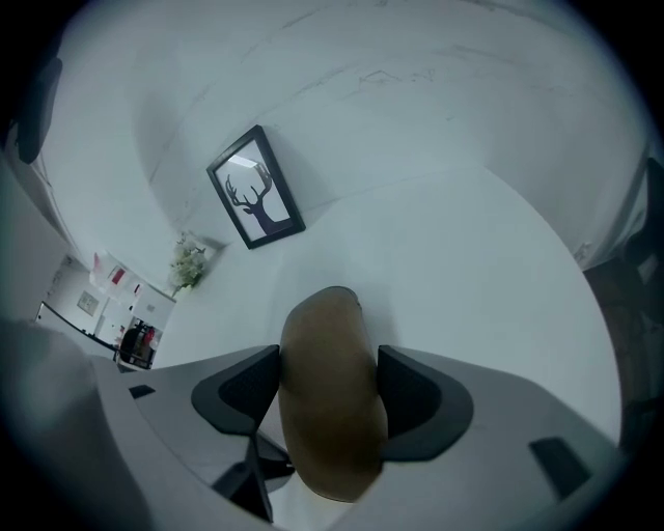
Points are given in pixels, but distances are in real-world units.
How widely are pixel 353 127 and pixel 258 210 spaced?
228 mm

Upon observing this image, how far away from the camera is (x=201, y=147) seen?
0.217 meters

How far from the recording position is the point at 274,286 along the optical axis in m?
0.242

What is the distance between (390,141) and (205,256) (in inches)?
24.41

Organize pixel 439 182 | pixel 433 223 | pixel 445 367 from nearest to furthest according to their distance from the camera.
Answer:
pixel 445 367 → pixel 433 223 → pixel 439 182

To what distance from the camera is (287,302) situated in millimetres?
213

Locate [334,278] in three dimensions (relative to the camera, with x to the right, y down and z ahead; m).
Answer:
(0.008, 0.014, 0.201)

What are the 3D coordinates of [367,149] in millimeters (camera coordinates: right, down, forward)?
(68, -204, 231)

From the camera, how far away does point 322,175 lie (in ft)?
0.900

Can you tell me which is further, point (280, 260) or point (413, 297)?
point (280, 260)

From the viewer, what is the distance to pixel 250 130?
199mm

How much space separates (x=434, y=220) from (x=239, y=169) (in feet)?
1.098

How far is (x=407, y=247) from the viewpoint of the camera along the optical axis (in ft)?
0.587

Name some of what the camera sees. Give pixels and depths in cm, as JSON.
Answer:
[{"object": "case", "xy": [330, 354], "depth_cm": 7.9}]

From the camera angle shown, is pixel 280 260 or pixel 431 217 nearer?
pixel 431 217

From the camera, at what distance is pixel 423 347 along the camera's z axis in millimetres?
117

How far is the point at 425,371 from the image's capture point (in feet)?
0.172

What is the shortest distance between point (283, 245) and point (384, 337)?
236 millimetres
